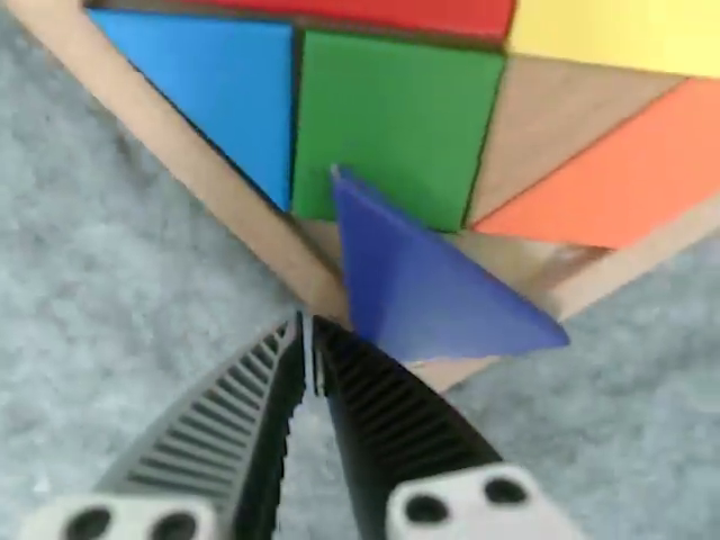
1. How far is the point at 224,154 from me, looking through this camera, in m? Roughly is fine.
I'd estimate 0.10 metres.
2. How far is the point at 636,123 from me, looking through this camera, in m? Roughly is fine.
I'd estimate 0.09 metres.
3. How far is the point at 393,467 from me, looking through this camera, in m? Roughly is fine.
I'd estimate 0.08 metres.
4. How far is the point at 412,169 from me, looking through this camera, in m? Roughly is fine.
I'd estimate 0.10 metres.
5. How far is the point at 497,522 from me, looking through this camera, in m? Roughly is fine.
I'd estimate 0.07 metres.
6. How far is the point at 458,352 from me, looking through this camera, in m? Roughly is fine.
I'd estimate 0.11 metres.
